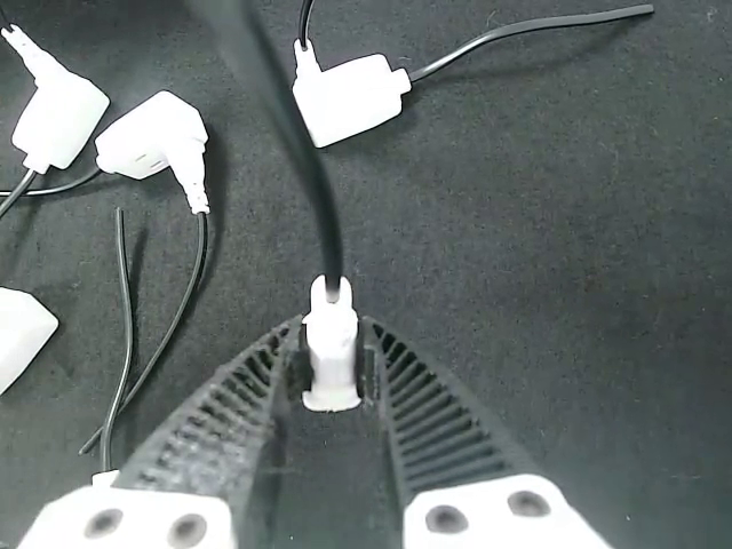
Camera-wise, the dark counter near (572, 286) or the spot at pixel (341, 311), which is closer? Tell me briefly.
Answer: Looks like the spot at pixel (341, 311).
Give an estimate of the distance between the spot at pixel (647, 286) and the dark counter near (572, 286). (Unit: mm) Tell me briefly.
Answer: Best guess: 31 mm.
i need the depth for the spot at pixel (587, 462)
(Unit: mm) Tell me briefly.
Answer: About 213 mm.
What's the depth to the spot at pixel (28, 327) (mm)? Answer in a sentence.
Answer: Its depth is about 253 mm.
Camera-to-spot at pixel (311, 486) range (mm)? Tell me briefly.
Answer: 227 mm, roughly.
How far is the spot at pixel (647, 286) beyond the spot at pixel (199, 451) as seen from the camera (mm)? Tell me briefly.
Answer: Approximately 137 mm.
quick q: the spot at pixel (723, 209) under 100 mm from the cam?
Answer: No
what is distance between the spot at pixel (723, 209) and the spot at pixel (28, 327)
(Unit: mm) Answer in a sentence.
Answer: It comes to 326 mm.
